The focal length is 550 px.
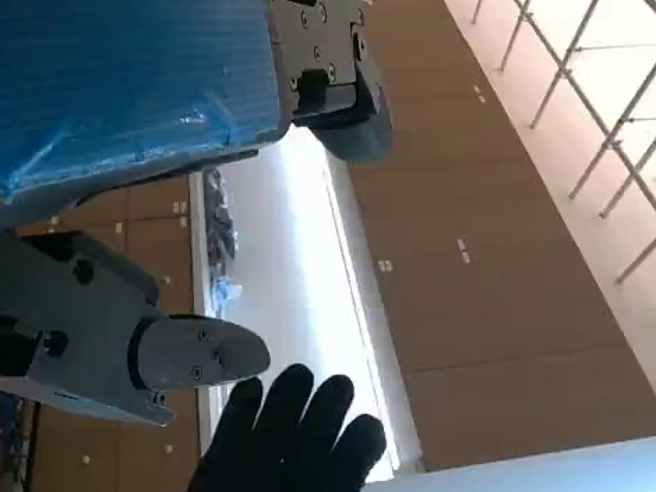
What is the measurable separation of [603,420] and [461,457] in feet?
1.556

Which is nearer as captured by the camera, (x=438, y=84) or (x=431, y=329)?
(x=431, y=329)

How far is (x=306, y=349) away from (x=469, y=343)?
662 millimetres

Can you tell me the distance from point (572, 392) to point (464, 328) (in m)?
0.390

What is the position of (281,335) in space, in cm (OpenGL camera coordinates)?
(-19.4, -36.8, -223.6)

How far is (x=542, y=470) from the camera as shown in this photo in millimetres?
1002

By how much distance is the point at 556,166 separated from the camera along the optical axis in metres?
2.862

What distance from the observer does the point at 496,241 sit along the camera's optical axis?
6.993ft

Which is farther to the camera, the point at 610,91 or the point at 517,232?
the point at 610,91

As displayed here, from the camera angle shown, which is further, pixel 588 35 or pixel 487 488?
pixel 588 35

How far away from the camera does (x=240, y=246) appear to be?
2524mm

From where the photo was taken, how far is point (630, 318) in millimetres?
2367

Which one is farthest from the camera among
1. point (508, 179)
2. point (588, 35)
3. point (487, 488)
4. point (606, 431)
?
point (588, 35)

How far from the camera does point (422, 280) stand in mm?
2024

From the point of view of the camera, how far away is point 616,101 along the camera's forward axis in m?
2.993

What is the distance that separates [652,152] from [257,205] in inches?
74.11

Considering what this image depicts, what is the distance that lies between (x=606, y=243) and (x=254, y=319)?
1651mm

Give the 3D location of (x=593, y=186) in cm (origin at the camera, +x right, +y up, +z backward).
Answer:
(131.0, 29.5, -277.8)

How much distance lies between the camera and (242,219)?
2627 millimetres

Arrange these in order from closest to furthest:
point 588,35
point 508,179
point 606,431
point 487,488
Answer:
point 487,488
point 606,431
point 508,179
point 588,35

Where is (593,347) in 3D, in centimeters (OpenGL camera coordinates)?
(89.3, -34.4, -187.0)

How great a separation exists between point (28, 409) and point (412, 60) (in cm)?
230.0

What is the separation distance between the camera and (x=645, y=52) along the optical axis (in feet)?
10.059
